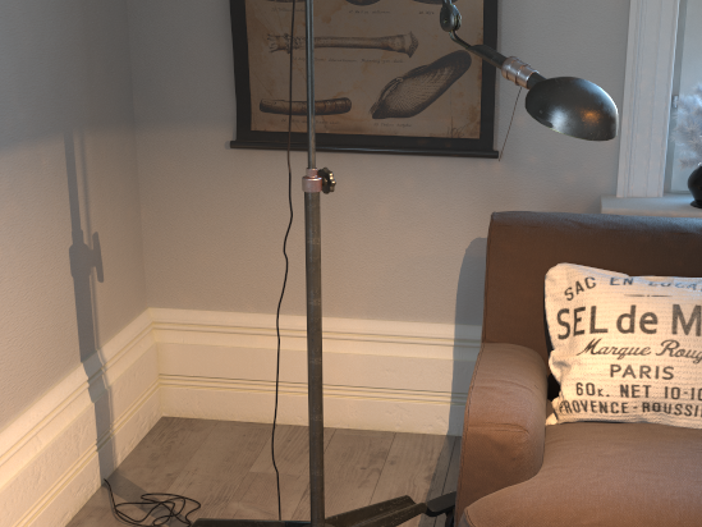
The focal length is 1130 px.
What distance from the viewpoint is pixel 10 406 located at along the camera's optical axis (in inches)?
109

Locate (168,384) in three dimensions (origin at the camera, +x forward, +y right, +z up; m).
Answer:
(3.64, -0.58, -0.39)

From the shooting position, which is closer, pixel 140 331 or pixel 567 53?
pixel 567 53

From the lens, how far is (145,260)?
3.59 metres

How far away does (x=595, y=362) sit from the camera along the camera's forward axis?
252cm

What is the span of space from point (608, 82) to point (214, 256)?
1293 millimetres

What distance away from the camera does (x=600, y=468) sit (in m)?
2.28

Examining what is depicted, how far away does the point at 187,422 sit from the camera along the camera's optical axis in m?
3.62

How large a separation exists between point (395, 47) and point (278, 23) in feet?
1.12

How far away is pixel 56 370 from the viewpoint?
9.84 ft

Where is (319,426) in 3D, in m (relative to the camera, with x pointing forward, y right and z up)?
(2.43, -0.07, -0.35)

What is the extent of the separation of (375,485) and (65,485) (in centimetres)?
84

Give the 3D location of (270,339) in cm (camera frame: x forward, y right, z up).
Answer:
(355, -25, -24)

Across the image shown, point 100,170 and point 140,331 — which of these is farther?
point 140,331

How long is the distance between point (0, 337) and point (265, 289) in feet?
3.31

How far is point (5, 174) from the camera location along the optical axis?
2.70 m

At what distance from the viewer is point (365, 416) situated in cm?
354

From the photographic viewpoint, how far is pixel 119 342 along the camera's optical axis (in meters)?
3.37

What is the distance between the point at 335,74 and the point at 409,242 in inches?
21.1

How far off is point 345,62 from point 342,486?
3.95ft

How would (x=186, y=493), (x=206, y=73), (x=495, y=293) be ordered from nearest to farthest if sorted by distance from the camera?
(x=495, y=293) → (x=186, y=493) → (x=206, y=73)

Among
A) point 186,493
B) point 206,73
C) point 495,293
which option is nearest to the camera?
point 495,293
